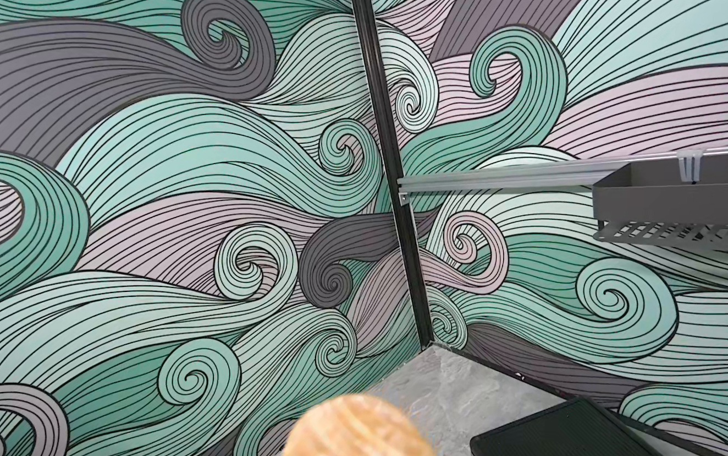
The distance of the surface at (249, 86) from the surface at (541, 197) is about 22.2 inches.
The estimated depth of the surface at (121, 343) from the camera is 23.4 inches.
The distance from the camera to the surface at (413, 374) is 33.0 inches.
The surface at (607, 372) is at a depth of 25.5 inches.
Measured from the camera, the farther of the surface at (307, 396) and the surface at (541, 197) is the surface at (307, 396).
